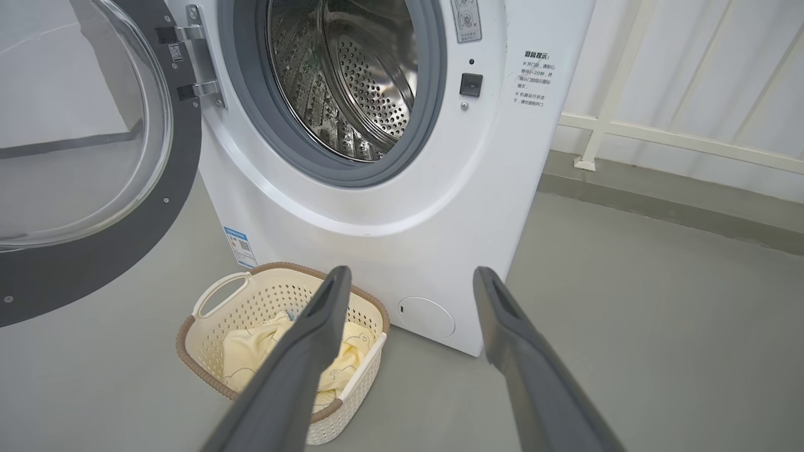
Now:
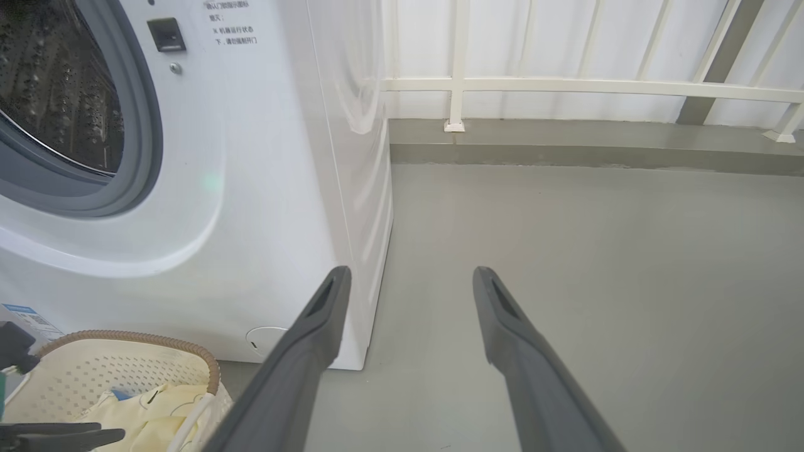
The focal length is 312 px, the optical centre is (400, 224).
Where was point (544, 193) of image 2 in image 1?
[669, 251]
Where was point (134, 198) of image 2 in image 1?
[377, 181]
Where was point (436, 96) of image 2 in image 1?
[573, 131]
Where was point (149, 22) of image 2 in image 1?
[463, 74]
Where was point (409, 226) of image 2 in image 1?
[527, 248]
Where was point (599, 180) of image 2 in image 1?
[732, 253]
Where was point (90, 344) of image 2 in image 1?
[290, 273]
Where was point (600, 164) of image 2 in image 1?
[736, 237]
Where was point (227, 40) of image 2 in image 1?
[522, 101]
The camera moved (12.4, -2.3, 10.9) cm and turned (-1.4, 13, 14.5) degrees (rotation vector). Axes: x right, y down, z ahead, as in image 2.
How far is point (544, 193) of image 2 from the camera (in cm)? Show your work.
Match in image 1: (669, 251)
Lens distortion: too large to triangulate
Depth by eye ≈ 86.9 cm
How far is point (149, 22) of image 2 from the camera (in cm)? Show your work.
Match in image 1: (463, 74)
Lens distortion: too large to triangulate
Depth by eye ≈ 20.4 cm
